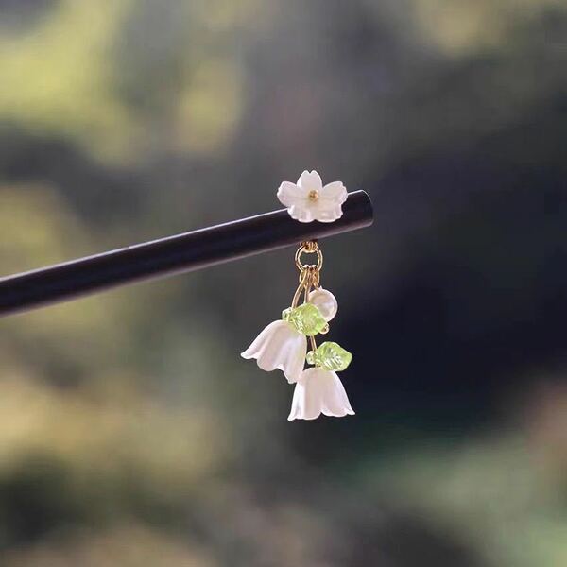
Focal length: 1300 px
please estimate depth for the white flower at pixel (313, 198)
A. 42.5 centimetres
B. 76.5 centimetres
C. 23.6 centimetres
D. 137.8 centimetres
C

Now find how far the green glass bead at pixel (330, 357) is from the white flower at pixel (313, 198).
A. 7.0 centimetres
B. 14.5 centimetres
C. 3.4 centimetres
C

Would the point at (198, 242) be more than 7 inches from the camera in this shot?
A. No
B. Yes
B

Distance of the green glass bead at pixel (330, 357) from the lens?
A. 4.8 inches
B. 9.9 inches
B

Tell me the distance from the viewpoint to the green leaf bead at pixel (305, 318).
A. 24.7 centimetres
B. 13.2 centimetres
A

